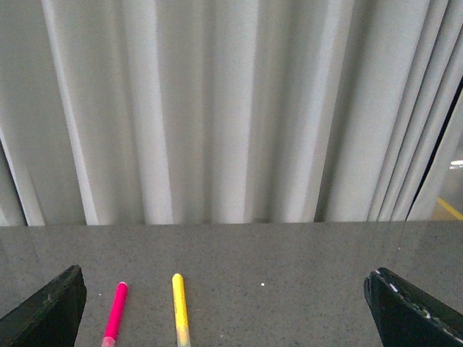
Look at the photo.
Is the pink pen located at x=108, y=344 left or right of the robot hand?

left

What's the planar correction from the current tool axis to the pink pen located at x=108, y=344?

4.3 inches left, then 11.3 inches down

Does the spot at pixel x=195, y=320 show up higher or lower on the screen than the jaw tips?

lower

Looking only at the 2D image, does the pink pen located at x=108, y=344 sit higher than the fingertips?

no

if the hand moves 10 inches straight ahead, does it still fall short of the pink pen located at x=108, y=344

no

